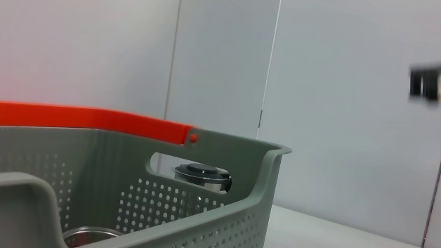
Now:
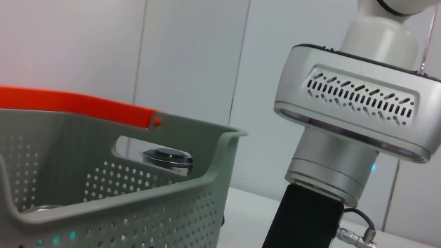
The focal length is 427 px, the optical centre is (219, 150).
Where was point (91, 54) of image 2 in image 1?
[124, 69]
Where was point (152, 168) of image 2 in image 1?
[187, 186]
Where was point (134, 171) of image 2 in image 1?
[169, 188]
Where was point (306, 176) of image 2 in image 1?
moved
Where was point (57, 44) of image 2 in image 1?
[91, 61]
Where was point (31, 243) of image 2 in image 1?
out of view
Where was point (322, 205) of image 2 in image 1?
moved
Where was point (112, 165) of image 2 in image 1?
[147, 183]
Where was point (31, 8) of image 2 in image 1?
[65, 24]
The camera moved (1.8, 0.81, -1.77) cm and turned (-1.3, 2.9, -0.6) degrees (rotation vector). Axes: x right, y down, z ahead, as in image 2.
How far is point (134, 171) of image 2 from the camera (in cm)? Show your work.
In image 1: (169, 188)
Lens distortion: small
With the camera's turn undone = (169, 188) rotated by (1.3, -2.9, 0.6) degrees = (147, 178)
Shift in x = 147 - 134 = 13 px
Pixels from centre = 147 - 219 = -72 px
Depth = (focal length * move right - pixels from centre * move ahead) / shift = (427 * 1.8 - (-72) * (-1.77)) / 13 = (768.6 - 127.44) / 13 = 641.16 / 13 = 49.3 cm
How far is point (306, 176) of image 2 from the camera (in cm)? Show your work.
In image 1: it moved, so can't triangulate
Depth by eye: about 27.6 cm
